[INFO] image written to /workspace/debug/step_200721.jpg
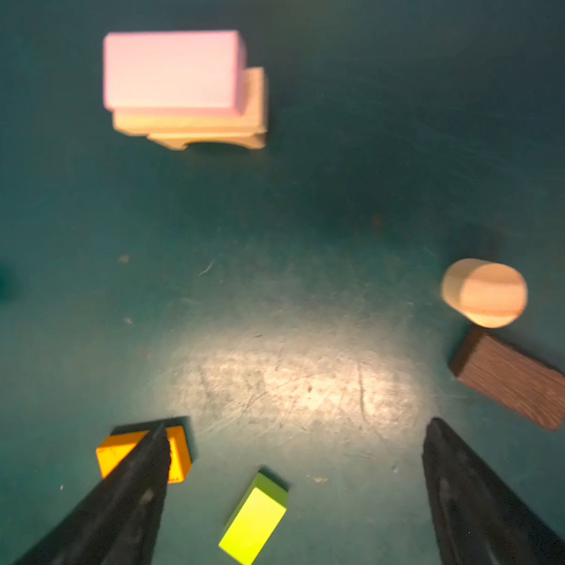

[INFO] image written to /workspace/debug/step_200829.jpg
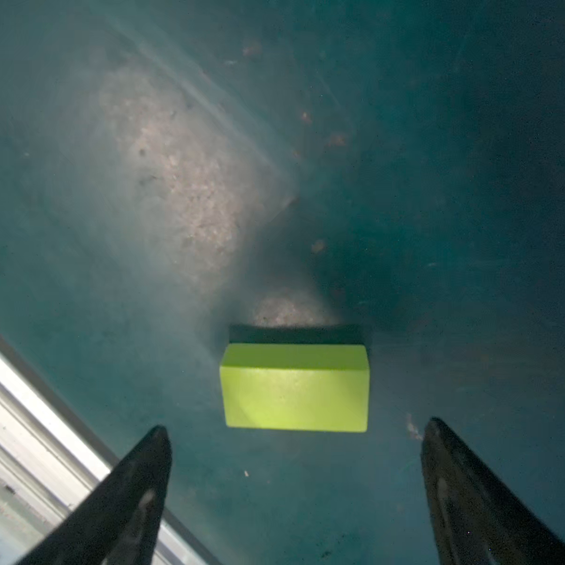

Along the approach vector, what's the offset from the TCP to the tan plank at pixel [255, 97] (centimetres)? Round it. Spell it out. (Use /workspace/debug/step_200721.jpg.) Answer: eleven centimetres
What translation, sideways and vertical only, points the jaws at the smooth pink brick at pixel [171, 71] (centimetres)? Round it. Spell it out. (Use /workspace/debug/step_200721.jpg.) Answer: five centimetres to the left, nine centimetres up
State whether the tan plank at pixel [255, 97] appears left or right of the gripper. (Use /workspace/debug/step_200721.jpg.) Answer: left
